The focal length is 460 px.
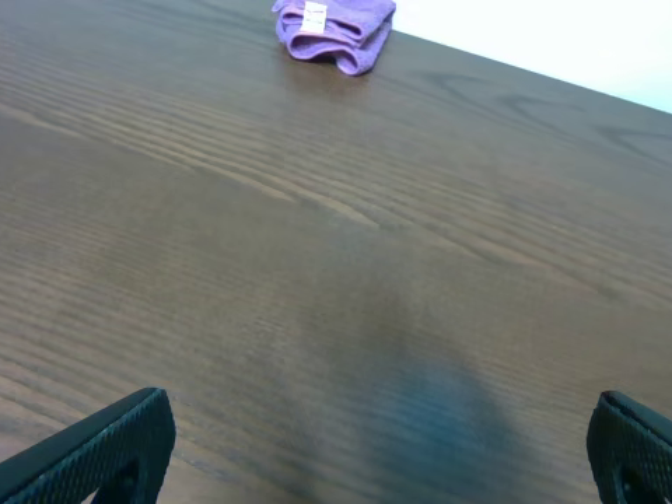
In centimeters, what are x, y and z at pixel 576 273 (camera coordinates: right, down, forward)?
(17.4, 1.6, 31.3)

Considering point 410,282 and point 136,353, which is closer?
point 136,353

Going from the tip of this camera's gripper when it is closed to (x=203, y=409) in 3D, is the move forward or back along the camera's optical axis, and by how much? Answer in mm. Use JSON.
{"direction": "forward", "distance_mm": 127}

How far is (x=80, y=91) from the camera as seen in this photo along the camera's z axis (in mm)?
380

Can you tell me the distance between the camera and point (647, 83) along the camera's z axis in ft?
1.710

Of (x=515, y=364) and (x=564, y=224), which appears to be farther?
(x=564, y=224)

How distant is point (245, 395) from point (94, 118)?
0.255 metres

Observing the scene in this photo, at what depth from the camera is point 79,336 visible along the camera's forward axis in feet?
0.785

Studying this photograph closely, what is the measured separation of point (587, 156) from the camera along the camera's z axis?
0.424 meters

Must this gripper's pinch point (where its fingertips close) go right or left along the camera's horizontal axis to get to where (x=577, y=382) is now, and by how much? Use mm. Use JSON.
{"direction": "right", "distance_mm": 133}

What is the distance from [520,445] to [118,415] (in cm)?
20.8

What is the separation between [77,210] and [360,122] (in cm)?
23.1

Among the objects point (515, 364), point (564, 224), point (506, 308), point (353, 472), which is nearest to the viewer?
point (353, 472)

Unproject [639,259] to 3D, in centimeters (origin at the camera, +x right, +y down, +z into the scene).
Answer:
(23.6, 0.6, 33.2)

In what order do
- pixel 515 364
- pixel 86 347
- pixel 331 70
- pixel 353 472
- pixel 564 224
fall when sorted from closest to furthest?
pixel 353 472 < pixel 86 347 < pixel 515 364 < pixel 564 224 < pixel 331 70

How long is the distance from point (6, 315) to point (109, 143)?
0.149m

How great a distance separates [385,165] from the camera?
1.207 ft

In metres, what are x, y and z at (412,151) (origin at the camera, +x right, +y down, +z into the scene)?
(0.066, -0.086, 0.387)

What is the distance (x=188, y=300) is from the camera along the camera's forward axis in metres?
0.261

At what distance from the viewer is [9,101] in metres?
0.359

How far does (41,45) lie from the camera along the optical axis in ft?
1.370

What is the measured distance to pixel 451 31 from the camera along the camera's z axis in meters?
0.551

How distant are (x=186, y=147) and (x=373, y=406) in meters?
0.236

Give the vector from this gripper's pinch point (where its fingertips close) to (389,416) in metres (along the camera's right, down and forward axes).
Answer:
(0.020, 0.049, 0.134)

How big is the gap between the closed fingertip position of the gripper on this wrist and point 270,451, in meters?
0.136

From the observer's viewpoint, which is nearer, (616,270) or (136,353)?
(136,353)

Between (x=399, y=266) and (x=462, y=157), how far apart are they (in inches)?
5.87
